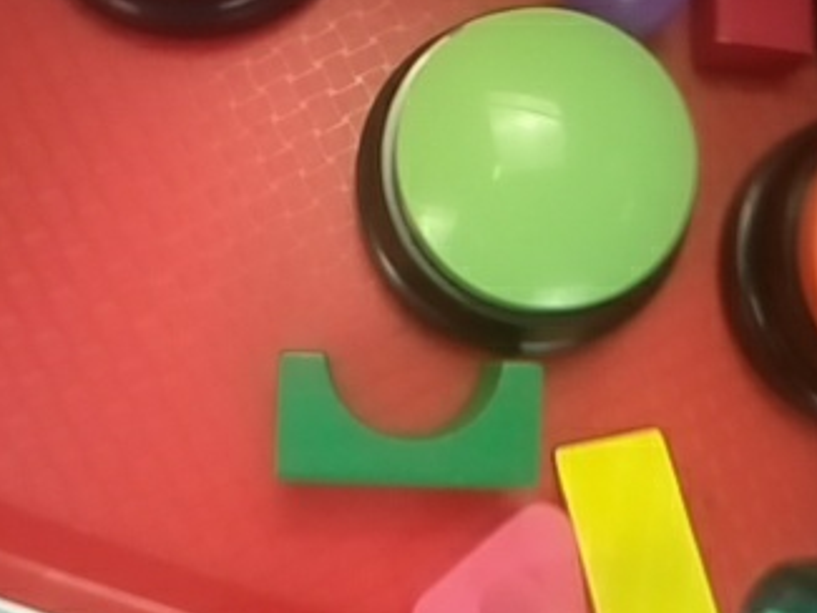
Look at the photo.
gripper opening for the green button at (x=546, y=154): 70 millimetres
